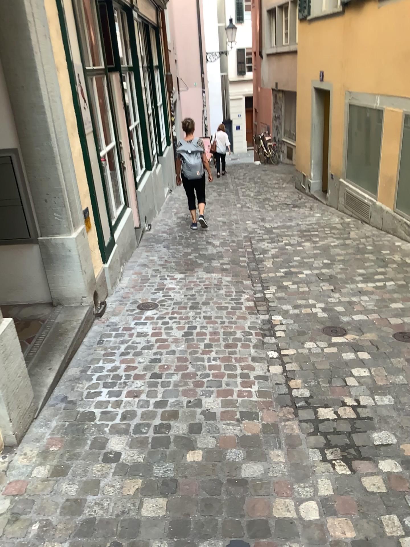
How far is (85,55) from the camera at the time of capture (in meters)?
3.58

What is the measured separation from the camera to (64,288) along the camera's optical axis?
3557 mm

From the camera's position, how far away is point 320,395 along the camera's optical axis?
262 cm

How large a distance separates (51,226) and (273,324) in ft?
6.11

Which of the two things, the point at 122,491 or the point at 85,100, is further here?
the point at 85,100

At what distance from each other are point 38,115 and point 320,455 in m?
2.68

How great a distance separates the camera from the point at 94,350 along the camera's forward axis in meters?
3.25

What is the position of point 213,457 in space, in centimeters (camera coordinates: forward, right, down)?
(217, 5, 91)

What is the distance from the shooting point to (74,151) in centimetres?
343

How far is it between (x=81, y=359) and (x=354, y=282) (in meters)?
2.74

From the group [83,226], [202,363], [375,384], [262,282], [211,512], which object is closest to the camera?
[211,512]

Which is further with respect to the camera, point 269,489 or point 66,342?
point 66,342

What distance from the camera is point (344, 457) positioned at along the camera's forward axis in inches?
83.8

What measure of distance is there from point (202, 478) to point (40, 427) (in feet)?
3.06

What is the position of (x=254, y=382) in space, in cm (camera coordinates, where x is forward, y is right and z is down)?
(281, 31, 71)

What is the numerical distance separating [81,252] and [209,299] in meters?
1.30

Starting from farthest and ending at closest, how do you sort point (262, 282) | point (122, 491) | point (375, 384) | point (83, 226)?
1. point (262, 282)
2. point (83, 226)
3. point (375, 384)
4. point (122, 491)

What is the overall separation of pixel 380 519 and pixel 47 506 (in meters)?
1.36

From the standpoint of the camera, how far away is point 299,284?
14.7ft

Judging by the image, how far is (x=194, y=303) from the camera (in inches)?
161

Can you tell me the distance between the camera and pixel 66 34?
11.0ft

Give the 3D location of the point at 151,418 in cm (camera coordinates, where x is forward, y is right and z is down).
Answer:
(246, -29, 82)

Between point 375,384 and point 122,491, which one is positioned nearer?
point 122,491
